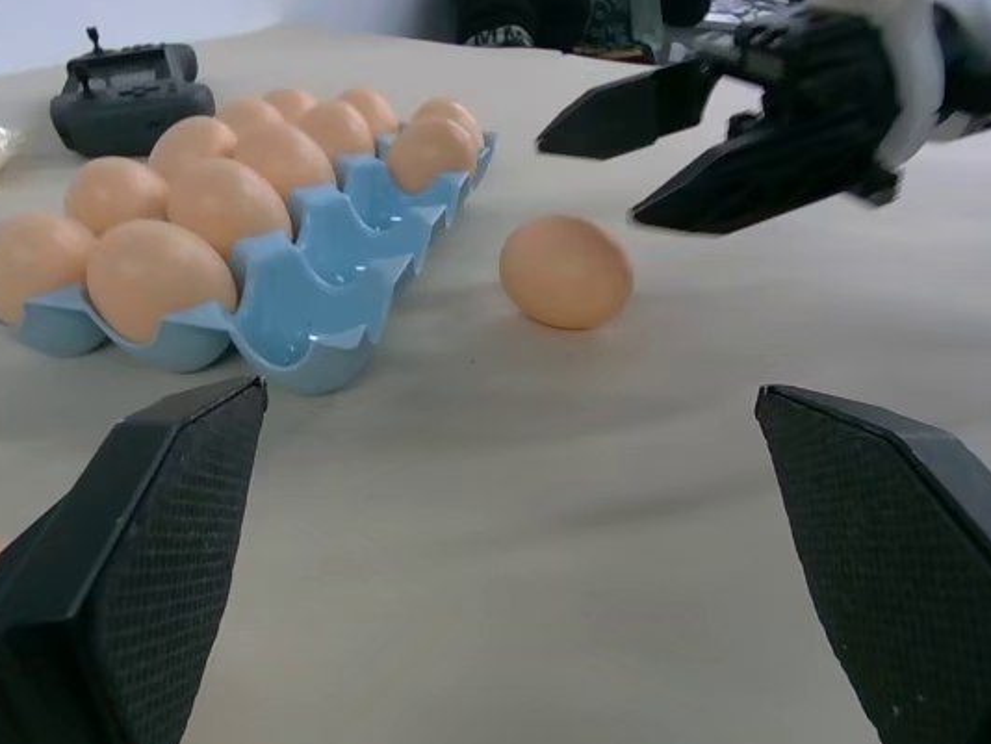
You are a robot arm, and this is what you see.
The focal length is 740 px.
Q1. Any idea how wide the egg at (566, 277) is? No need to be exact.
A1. 5 cm

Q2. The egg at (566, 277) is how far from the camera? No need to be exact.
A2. 26 cm

